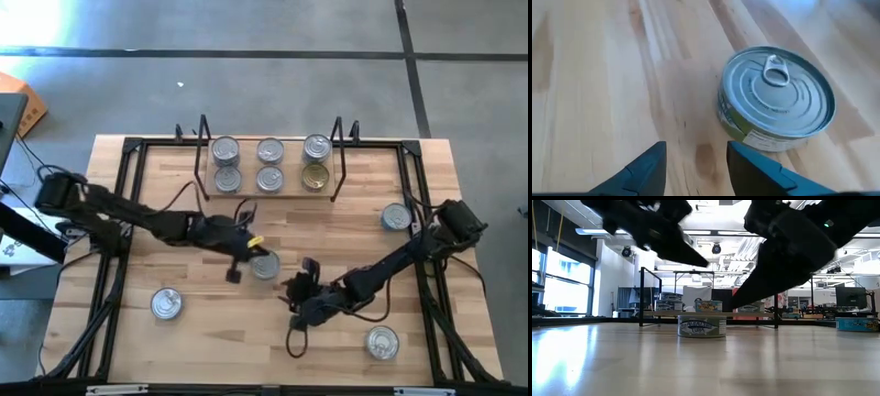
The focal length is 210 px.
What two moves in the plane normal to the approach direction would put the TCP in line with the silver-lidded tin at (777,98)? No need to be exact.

0.06 metres right / 0.01 metres up

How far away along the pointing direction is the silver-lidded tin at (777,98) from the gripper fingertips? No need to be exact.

0.05 metres

